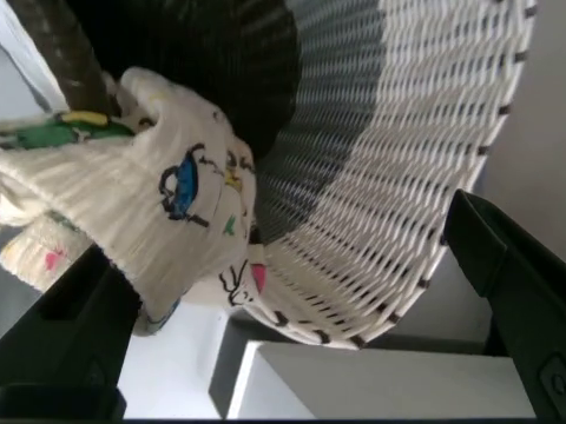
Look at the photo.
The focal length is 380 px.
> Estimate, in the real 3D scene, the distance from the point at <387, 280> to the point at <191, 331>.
45.8cm
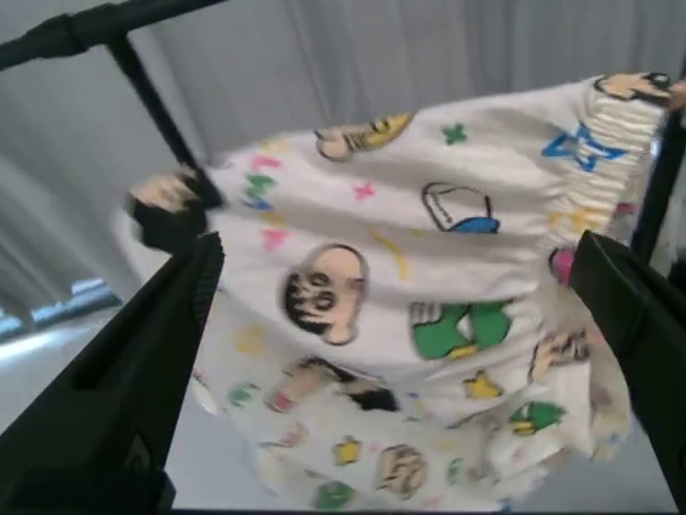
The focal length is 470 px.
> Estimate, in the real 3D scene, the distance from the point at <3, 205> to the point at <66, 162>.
25.0cm
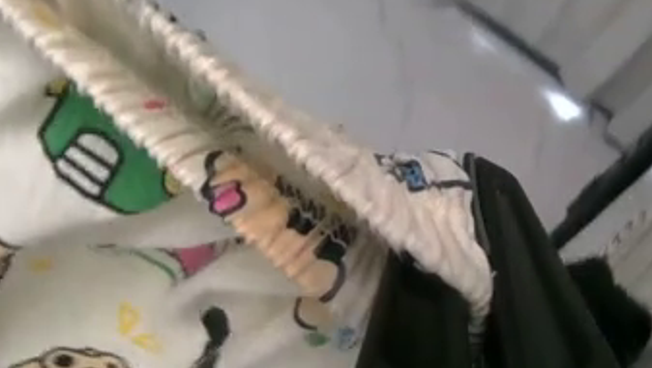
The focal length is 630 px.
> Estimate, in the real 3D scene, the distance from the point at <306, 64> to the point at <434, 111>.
29.2cm
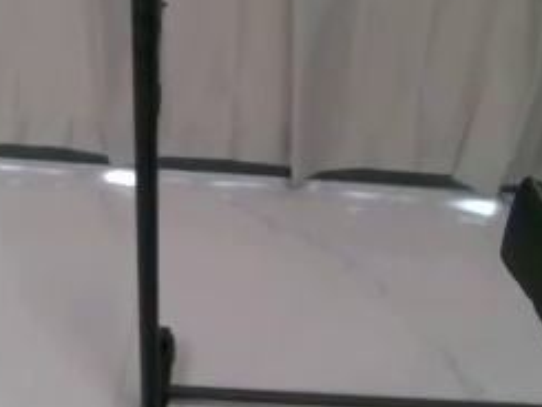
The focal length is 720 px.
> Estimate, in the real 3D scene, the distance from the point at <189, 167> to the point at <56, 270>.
46.7cm
